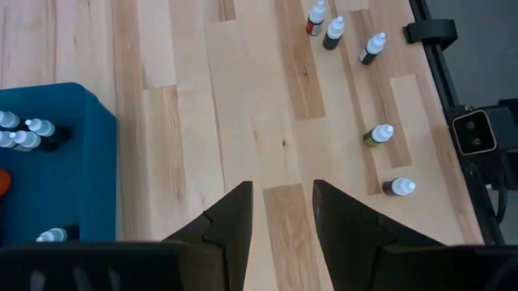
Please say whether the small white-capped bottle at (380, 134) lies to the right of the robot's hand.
Yes
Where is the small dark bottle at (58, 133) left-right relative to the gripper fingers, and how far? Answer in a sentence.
Lining my fingers up with the small dark bottle at (58, 133) takes a sideways move of 25.3 cm to the left.
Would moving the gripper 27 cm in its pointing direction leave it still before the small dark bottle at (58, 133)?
No
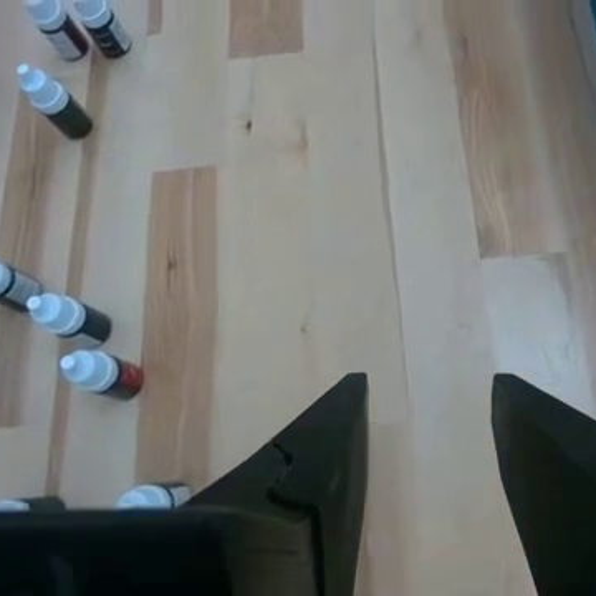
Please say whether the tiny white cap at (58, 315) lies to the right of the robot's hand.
No
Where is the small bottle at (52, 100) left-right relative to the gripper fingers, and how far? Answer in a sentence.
Lining my fingers up with the small bottle at (52, 100) takes a sideways move of 18.7 cm to the left.
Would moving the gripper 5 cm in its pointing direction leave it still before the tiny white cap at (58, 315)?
Yes
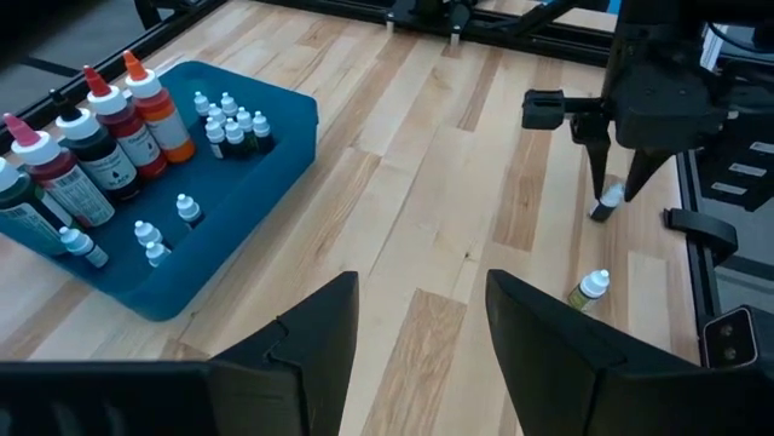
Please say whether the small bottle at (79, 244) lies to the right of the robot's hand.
No
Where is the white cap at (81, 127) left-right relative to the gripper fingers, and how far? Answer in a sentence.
Lining my fingers up with the white cap at (81, 127) takes a sideways move of 27.4 cm to the left.
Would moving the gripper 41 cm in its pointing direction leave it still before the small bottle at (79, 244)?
No
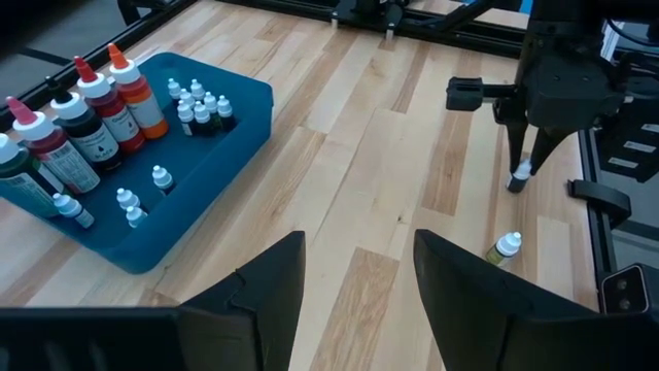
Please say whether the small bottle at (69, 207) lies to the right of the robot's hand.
No
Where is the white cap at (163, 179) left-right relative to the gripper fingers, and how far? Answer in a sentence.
Lining my fingers up with the white cap at (163, 179) takes a sideways move of 18.9 cm to the left.
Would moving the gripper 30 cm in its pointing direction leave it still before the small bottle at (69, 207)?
No
